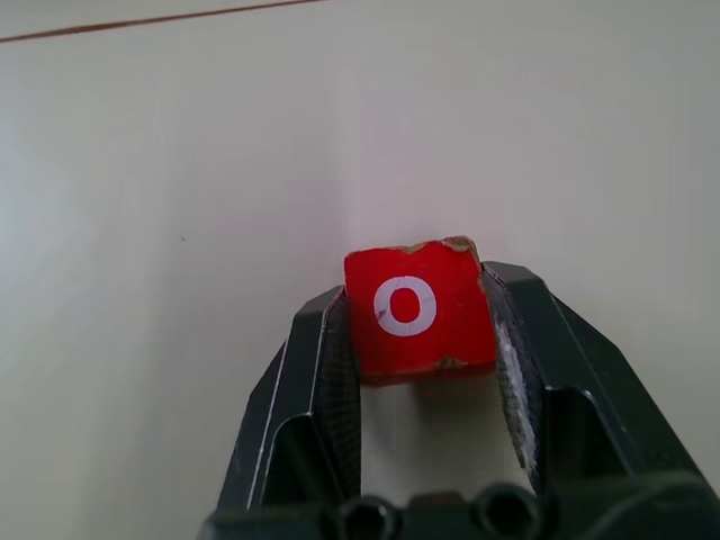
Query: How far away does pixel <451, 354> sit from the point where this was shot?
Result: About 9.3 cm from the camera.
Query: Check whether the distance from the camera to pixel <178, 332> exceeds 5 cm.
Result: Yes
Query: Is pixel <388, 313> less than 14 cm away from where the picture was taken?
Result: Yes
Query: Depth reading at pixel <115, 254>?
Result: Maybe 12.7 cm.
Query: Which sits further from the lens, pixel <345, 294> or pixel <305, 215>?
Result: Pixel <305, 215> lies farther out.
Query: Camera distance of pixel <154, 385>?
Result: Somewhere near 11.1 cm.
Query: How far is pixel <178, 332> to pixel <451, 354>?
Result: My estimate is 7.1 cm.
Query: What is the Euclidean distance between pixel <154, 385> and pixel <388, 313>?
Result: I'd say 6.2 cm.
